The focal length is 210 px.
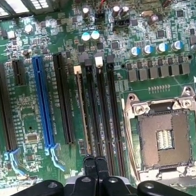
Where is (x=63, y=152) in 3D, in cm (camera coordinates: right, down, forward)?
(-3.6, 5.7, 21.4)

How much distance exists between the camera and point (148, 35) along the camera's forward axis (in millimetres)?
213

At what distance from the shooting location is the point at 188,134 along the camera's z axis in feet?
0.714

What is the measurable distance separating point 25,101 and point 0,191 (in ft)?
0.325

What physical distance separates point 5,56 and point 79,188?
6.33 inches

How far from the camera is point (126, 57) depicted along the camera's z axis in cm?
21.2

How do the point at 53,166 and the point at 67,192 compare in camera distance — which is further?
the point at 53,166

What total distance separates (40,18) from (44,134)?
0.380 ft

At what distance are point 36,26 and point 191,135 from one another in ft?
0.630

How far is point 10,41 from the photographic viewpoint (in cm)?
20.5

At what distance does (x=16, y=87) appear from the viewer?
0.207 meters

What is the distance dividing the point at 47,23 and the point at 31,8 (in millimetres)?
24

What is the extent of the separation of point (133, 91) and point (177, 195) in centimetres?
12.8

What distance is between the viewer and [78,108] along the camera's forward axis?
211mm

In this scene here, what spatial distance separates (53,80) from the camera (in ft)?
0.686

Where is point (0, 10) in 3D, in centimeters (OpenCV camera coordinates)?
(-9.0, -8.0, 18.5)

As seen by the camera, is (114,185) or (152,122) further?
(152,122)

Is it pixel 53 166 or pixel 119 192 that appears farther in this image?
pixel 53 166

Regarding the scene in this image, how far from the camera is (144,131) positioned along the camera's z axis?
215 mm

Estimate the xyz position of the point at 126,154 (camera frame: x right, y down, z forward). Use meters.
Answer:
(0.029, 0.058, 0.216)

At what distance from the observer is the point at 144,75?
0.683ft
